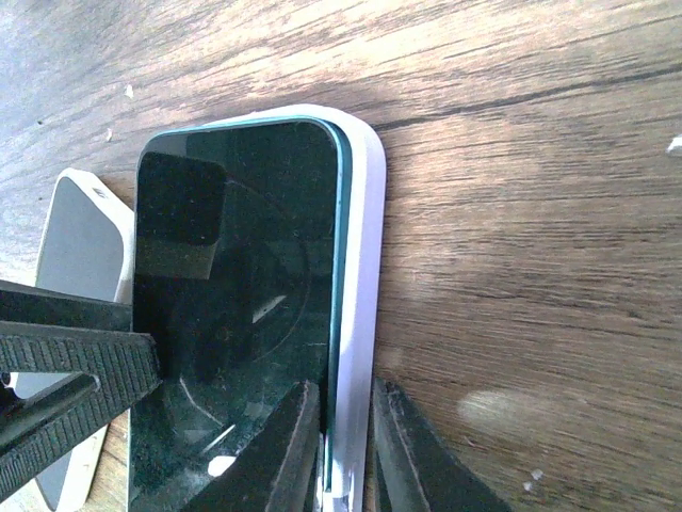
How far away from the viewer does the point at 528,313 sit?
3.22 inches

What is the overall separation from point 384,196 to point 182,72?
10.0 centimetres

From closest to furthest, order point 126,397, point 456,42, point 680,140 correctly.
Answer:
point 680,140 → point 456,42 → point 126,397

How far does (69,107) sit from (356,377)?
20.3 centimetres

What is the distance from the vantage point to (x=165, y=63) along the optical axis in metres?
0.16

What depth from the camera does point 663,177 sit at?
6.9 centimetres

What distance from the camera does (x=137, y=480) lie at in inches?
5.51

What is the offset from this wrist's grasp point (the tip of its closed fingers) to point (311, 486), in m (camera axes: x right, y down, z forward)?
(-0.008, 0.016, -0.005)

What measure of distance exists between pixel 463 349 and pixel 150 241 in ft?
0.33

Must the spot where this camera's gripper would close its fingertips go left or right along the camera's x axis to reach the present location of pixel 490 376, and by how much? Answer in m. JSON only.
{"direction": "right", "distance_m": 0.030}

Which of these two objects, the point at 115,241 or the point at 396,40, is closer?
the point at 396,40

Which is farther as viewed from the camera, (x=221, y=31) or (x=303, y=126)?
(x=221, y=31)

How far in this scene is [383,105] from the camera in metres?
0.10

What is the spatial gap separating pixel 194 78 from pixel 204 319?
0.280 ft

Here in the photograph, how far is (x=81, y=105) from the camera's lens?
0.651ft

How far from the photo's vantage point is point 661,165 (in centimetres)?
6.9

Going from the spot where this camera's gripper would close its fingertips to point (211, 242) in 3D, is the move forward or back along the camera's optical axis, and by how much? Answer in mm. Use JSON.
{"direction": "forward", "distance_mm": 24}

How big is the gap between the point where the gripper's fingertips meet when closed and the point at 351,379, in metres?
0.006

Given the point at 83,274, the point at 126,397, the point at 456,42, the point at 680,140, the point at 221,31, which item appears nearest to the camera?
the point at 680,140

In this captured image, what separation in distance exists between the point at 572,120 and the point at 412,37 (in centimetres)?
4.1

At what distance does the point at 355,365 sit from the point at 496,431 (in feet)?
0.11

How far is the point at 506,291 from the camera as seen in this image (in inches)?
3.31

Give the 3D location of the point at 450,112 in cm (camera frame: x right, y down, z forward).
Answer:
(2.4, -3.2, 9.1)

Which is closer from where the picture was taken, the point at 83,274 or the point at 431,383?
the point at 431,383

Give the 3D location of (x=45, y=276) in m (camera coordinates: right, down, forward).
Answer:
(-0.137, 0.010, 0.192)

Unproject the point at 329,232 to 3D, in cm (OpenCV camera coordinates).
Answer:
(-0.2, -0.6, 9.9)

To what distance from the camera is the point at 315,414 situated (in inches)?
3.32
